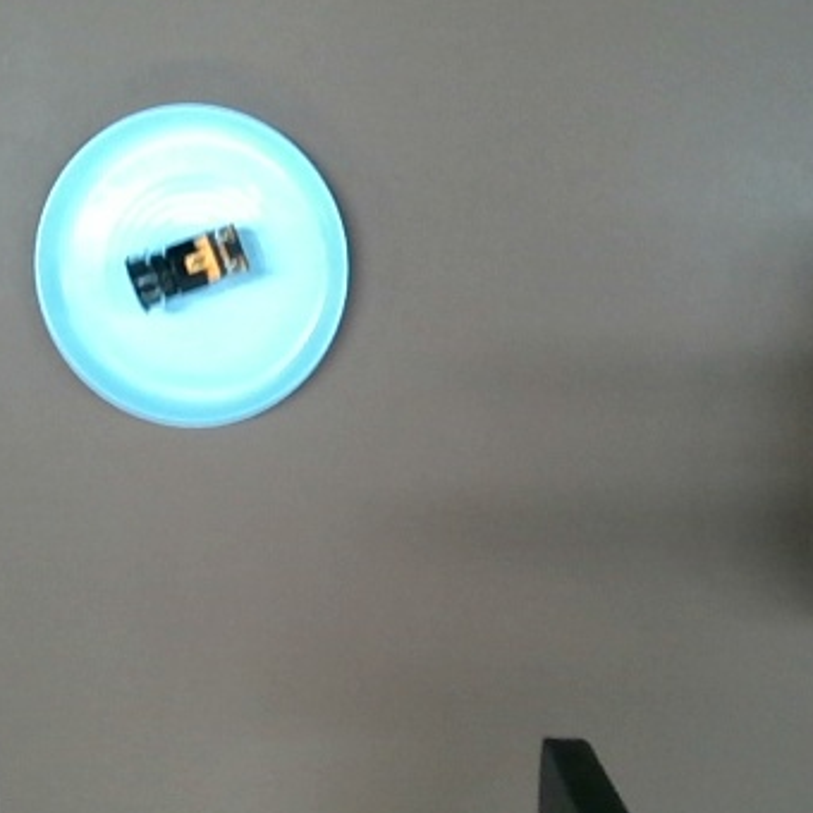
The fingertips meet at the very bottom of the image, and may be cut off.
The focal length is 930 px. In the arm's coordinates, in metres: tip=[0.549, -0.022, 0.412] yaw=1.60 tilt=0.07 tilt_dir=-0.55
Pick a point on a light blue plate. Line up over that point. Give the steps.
Light blue plate: at (178, 170)
Going straight down, the gripper lands at: (333, 442)
Error right in the image ≈ -0.087 m
Error up in the image ≈ 0.165 m
Image right, in the arm's axes = (cos(yaw), sin(yaw)) = (cos(1.60), sin(1.60)) = (-0.029, 1.000)
Image up, in the arm's axes = (-sin(yaw), cos(yaw)) = (-1.000, -0.029)
Move = error right × image right + error up × image up = -0.087 × (-0.029, 1.000) + 0.165 × (-1.000, -0.029) = (-0.162, -0.092) m
Target = tip + move = (0.549, -0.022) + (-0.162, -0.092) = (0.387, -0.114) m
Length of the move = √((-0.162)² + (-0.092)²) = 0.186 m
Lined up already (within 0.02 m)? 0.186 ≥ 0.02, so no
